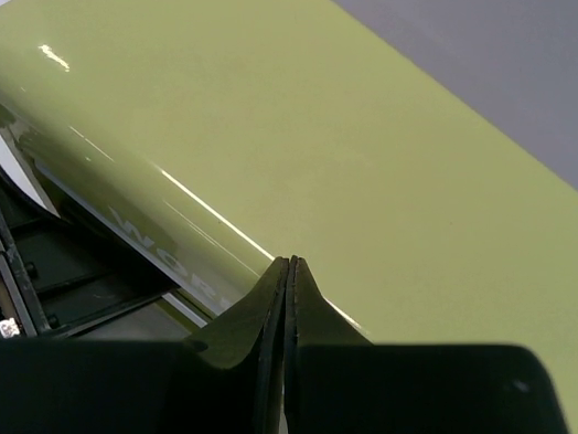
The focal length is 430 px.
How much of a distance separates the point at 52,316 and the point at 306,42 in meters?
0.18

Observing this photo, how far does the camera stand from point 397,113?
0.644 feet

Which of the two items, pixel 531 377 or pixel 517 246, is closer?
pixel 531 377

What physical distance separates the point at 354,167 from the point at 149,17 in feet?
0.35

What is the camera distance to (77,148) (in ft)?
0.52

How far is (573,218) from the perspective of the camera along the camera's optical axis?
198 mm

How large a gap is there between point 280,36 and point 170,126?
0.229 feet

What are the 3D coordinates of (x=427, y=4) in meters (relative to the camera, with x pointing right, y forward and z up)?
(0.125, 0.384, 0.192)

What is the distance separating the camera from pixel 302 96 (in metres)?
0.19

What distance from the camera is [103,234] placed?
246 mm

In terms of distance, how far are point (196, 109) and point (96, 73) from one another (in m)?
0.04

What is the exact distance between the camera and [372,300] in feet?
0.52

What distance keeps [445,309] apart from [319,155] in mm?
79

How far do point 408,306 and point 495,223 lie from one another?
6.0 cm

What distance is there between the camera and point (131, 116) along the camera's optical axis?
0.16 m

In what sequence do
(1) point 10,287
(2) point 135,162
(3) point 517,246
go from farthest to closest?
(1) point 10,287, (3) point 517,246, (2) point 135,162

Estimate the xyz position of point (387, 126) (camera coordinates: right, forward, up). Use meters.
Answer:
(0.044, 0.191, 0.040)

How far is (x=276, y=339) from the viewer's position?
8.7 cm

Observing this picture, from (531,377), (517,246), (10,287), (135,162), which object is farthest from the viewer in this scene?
(10,287)

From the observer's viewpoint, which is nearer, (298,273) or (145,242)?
(298,273)

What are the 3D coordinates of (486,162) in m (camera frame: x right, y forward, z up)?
(0.093, 0.198, 0.025)

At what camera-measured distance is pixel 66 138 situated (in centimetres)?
16.0

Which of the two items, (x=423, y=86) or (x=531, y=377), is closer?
(x=531, y=377)
